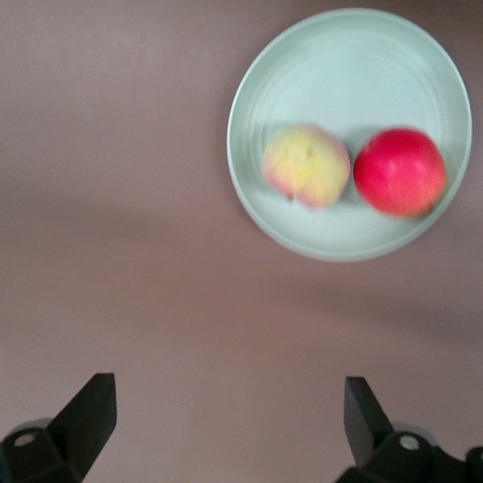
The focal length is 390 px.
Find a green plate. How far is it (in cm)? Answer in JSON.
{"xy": [347, 60], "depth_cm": 36.2}
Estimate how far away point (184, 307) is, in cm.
45.3
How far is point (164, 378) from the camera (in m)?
0.483
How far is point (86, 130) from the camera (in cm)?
40.4
